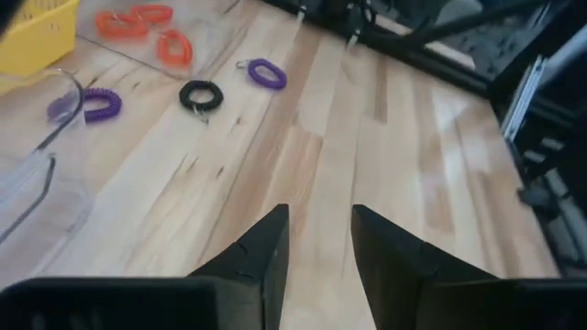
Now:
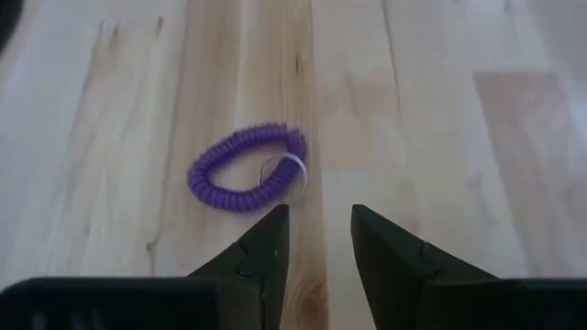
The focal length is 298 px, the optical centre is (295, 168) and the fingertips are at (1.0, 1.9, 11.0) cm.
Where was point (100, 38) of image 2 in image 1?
[181, 166]
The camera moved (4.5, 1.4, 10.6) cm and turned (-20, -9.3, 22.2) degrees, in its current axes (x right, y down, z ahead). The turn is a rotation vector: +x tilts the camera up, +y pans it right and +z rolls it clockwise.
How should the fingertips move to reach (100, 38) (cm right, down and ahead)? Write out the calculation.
In image 1: (181, 166)
Lens distortion: small
With the camera's turn undone = (181, 166) rotated by (20, 9.3, -22.2) degrees = (217, 98)
Disparity in x = 217 - 100 = 117 px
Pixels from centre = 217 - 295 = -78 px
Depth = (focal length * move right - pixels from centre * move ahead) / disparity = (298 * 4.5 - (-78) * 10.6) / 117 = (1341 - (-826.8)) / 117 = 2167.8 / 117 = 18.5 cm
Right of the camera ~ -12.3 cm
Down from the camera ~ -8.1 cm
From the fingertips = (right, down, depth) - fingertips = (-12.3, -8.1, 18.5) - (1.0, 1.9, 11.0) = (-13.3, -10.0, 7.5) cm
Would the fingertips close on that exact spot? no
